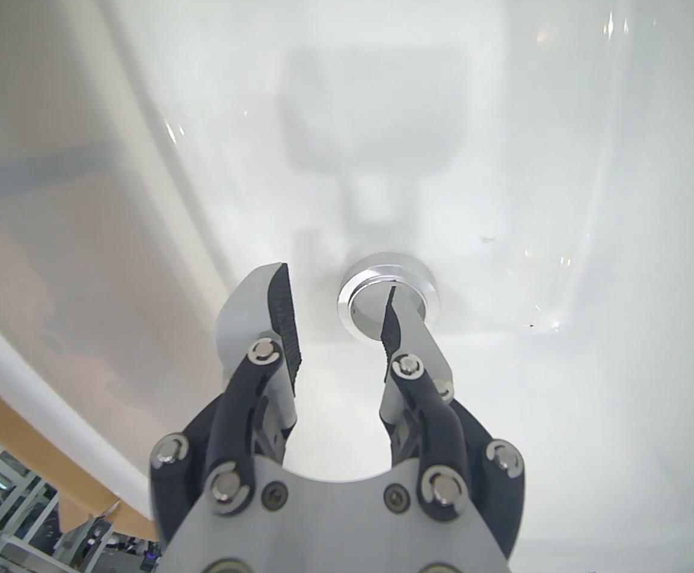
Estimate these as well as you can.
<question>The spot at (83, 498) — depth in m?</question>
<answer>about 0.26 m</answer>
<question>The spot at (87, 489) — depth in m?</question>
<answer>about 0.27 m</answer>
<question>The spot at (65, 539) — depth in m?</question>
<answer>about 2.56 m</answer>
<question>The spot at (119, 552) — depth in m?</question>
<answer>about 2.56 m</answer>
